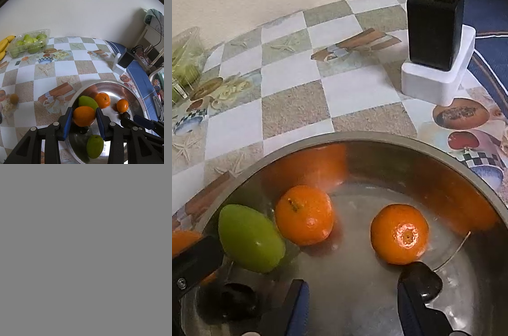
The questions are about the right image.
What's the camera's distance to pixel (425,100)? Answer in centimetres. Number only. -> 24
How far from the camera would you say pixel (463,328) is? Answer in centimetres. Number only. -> 14
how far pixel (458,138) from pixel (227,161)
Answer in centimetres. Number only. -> 21
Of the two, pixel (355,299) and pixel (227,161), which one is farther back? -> pixel (227,161)
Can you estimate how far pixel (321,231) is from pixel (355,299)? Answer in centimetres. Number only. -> 5
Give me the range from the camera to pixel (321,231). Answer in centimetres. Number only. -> 17
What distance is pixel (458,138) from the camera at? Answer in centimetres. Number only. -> 21
